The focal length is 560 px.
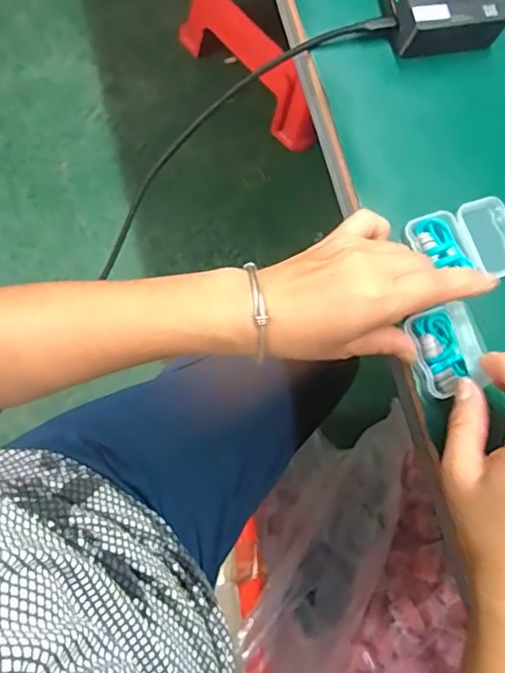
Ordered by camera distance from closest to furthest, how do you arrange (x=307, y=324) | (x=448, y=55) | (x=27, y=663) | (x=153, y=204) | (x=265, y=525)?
(x=27, y=663)
(x=307, y=324)
(x=448, y=55)
(x=265, y=525)
(x=153, y=204)

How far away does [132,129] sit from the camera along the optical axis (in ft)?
3.794

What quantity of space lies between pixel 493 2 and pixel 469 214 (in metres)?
0.157

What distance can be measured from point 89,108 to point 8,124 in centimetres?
16.8

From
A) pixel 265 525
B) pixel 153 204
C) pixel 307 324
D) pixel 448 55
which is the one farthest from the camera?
pixel 153 204

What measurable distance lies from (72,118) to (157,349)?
990 mm

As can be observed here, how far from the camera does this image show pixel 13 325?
31.0 centimetres

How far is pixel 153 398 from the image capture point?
21.33 inches

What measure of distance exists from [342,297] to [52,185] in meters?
0.944

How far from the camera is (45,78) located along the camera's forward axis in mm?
1127

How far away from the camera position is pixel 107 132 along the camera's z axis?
115.0 cm

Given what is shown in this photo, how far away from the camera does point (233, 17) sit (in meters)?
1.053

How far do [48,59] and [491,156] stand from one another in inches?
41.29

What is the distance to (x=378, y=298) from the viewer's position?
1.014ft

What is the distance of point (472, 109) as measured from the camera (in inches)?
16.33

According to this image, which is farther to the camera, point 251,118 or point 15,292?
point 251,118

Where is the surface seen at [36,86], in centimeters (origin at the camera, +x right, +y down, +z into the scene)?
(-45.4, -52.5, 112.5)

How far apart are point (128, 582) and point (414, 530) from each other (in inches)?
29.56

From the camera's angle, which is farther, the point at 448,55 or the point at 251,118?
the point at 251,118

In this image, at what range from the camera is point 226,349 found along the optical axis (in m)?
0.332

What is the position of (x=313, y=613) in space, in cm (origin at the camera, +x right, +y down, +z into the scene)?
(8.4, 38.5, 81.2)

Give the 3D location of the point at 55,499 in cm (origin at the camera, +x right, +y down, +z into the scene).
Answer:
(-14.2, 11.6, 40.6)

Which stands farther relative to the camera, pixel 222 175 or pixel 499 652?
pixel 222 175
